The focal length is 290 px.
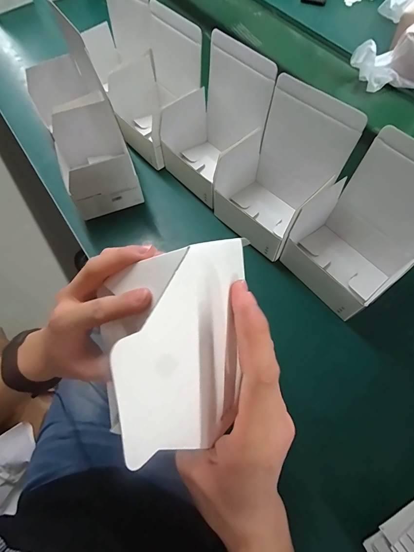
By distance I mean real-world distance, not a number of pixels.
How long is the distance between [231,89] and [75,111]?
27.5cm

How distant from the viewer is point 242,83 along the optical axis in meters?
0.468

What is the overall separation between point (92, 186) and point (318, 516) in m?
0.595

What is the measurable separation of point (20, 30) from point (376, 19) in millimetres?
1151

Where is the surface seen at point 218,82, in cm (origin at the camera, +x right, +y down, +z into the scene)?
(2.1, -33.5, 50.1)

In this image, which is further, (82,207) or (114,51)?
(114,51)

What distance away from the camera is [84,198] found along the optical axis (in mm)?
497

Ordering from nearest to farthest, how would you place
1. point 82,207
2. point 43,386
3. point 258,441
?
point 258,441
point 43,386
point 82,207

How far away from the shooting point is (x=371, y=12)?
3.051 feet

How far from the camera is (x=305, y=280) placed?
47.3 cm

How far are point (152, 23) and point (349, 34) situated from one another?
76.4cm

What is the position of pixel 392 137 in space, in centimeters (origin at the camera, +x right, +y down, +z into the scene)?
(22.7, -17.0, 35.5)

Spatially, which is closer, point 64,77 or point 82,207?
point 82,207

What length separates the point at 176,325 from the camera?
0.167 metres

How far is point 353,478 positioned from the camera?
0.408m

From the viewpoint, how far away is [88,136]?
57.7 cm

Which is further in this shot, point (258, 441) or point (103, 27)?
point (103, 27)

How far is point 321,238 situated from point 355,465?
348 millimetres

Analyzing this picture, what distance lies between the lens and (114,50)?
2.160 feet

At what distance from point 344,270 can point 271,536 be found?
0.374 metres

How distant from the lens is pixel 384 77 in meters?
0.710

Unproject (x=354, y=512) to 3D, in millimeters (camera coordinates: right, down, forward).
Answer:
(192, 309, 378)

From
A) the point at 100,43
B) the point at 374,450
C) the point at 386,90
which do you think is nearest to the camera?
the point at 374,450
